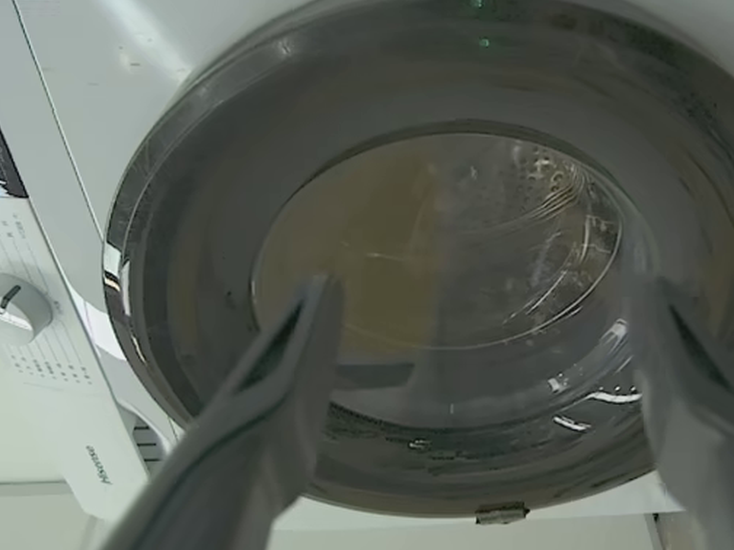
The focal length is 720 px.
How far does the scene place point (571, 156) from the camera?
0.456 m

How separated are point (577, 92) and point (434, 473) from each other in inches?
15.33

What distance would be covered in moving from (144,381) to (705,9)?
1.537ft

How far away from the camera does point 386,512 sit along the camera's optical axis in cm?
66.6

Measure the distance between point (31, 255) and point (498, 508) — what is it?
17.15 inches

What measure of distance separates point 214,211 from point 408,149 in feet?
0.428

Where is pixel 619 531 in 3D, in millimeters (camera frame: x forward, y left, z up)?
(1456, -527, -542)

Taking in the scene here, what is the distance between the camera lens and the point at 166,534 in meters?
0.074

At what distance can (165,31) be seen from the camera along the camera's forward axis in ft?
1.414

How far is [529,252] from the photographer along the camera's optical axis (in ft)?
1.839

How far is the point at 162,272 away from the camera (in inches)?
19.60

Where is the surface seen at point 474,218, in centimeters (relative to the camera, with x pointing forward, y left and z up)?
(53.8, -8.1, 4.3)

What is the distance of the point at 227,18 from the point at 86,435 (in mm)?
435

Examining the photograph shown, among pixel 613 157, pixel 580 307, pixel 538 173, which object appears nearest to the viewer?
pixel 613 157

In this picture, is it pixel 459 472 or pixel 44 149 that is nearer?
pixel 44 149

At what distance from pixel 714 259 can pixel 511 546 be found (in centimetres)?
114.0

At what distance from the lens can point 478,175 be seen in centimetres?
51.0

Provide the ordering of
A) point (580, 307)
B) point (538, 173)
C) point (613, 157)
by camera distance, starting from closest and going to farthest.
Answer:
point (613, 157)
point (538, 173)
point (580, 307)

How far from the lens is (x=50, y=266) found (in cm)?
56.1

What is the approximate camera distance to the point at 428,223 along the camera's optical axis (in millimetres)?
540

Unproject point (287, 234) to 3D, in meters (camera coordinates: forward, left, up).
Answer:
(0.518, 0.055, 0.029)

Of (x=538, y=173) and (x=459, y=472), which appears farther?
(x=459, y=472)
